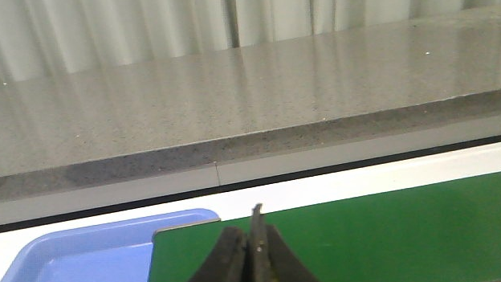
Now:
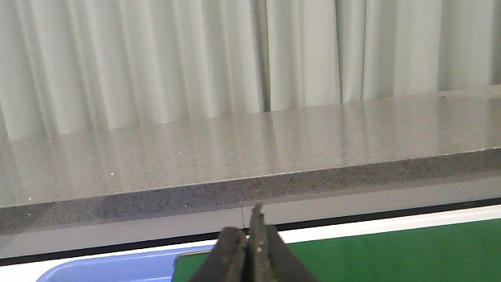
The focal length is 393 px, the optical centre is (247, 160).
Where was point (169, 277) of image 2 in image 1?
[149, 246]
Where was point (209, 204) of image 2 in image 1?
[184, 166]
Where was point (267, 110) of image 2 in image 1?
[236, 45]
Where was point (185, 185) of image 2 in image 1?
[156, 148]
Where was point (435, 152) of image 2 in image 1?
[407, 101]
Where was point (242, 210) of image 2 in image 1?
[216, 169]
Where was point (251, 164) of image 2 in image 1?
[223, 119]
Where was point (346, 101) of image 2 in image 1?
[317, 33]
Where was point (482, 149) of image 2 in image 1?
[452, 97]
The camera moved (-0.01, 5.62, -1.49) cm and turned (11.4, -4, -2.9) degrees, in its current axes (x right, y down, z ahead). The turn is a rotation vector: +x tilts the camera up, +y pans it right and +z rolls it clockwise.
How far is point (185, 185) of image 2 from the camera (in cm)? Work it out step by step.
In image 1: (156, 148)
Lens distortion: small
With the camera's turn undone = (156, 148) rotated by (-11.4, 4, 2.9) degrees = (182, 223)
Disparity in y = 223 − 185 = 38 px
Pixels from centre = 223 − 160 = 63 px
Depth = (focal length × move down − pixels from centre × move ahead) ÷ disparity = (393 × 5.62 − 63 × (-1.49)) ÷ 38 = (2208.66 − (-93.87)) ÷ 38 = 2302.53 ÷ 38 = 60.6 cm
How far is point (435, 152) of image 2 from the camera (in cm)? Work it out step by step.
In image 1: (407, 101)
Lens distortion: small
With the camera's turn undone = (407, 101) rotated by (-11.4, 4, 2.9) degrees = (439, 188)
Disparity in y = 188 − 152 = 36 px
Pixels from centre = 188 − 160 = 28 px
Depth = (focal length × move down − pixels from centre × move ahead) ÷ disparity = (393 × 5.62 − 28 × (-1.49)) ÷ 36 = (2208.66 − (-41.72)) ÷ 36 = 2250.38 ÷ 36 = 62.5 cm
